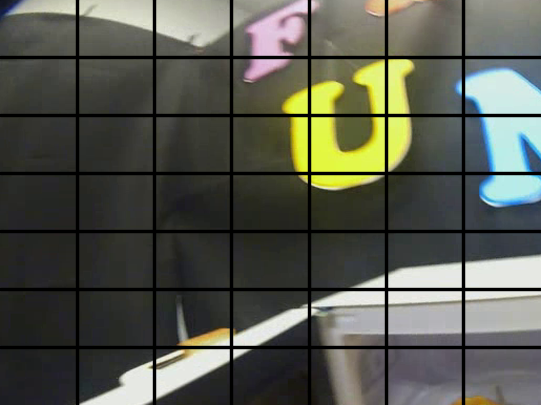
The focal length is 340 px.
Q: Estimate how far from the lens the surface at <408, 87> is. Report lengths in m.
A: 0.615
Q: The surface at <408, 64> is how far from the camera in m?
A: 0.626
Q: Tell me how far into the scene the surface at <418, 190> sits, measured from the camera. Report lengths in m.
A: 0.562
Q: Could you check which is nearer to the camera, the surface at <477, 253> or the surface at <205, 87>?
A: surface at <477, 253>
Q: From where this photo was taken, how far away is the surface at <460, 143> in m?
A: 0.525
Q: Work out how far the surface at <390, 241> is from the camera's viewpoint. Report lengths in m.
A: 0.580
